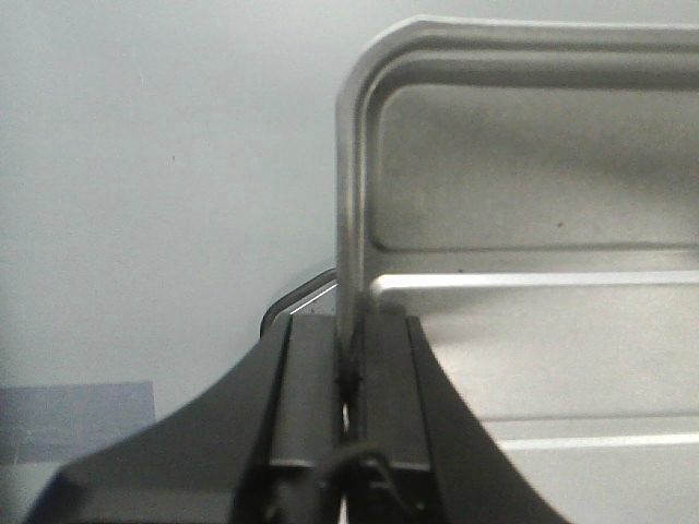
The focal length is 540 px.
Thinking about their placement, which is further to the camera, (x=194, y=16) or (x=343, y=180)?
(x=194, y=16)

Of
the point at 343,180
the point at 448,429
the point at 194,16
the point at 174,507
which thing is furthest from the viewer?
the point at 194,16

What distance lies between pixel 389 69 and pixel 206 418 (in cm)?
8.8

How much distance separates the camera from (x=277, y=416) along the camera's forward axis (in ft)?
0.293

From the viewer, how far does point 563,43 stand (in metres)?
0.130

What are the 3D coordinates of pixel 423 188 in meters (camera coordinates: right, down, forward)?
(0.023, -0.013, 0.141)

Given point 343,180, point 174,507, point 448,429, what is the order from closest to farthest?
point 174,507
point 448,429
point 343,180

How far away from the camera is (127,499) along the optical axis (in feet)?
0.199

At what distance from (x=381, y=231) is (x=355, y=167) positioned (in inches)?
0.83

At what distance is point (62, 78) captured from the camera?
0.895 metres

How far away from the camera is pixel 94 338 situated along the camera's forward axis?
109.8 centimetres

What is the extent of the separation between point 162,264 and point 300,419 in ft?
3.204

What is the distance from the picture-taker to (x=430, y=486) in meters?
0.073

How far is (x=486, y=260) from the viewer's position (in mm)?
148

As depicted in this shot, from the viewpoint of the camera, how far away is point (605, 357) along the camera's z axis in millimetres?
152

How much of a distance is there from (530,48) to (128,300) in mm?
1048

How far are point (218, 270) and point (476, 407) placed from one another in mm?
910

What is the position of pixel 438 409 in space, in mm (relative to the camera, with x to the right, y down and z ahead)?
(17, 28, 88)

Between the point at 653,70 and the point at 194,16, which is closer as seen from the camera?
the point at 653,70

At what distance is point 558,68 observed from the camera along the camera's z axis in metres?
0.136

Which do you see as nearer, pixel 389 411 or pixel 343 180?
pixel 389 411

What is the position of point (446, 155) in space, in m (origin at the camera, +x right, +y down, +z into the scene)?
(0.028, -0.021, 0.139)

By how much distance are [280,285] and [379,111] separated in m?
0.974
